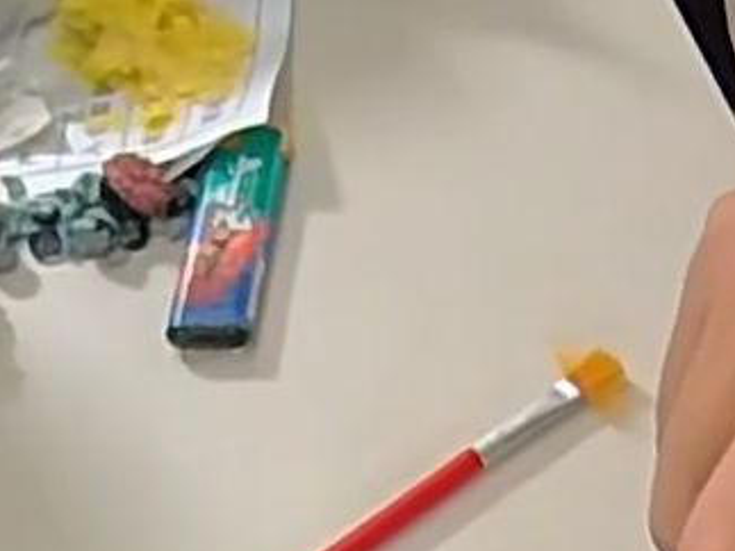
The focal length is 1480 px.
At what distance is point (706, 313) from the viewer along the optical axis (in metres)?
0.224

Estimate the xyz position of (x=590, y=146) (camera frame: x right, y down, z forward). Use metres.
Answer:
(0.068, -0.039, 0.445)

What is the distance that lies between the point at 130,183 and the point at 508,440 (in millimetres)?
137

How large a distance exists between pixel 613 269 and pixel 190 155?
129mm

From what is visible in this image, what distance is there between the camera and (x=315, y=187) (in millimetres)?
436

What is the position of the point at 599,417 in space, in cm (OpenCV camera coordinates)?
(5.9, 3.6, 37.2)

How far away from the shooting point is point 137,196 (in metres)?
0.432

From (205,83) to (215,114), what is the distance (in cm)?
2.3

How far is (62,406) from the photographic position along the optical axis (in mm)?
401

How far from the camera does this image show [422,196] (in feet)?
1.438

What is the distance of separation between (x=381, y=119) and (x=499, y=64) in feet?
0.146

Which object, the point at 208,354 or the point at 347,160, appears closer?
the point at 208,354

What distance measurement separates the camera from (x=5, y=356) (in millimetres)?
414

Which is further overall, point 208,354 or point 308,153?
point 308,153

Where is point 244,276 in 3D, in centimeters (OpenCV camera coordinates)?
(-3.3, 0.0, 41.0)

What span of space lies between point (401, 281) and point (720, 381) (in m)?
0.206

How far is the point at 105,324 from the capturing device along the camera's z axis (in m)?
0.418

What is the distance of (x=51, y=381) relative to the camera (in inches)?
16.02

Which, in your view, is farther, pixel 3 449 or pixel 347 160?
pixel 347 160

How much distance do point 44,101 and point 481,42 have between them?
0.139 metres

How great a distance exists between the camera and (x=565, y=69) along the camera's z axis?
46.6 cm
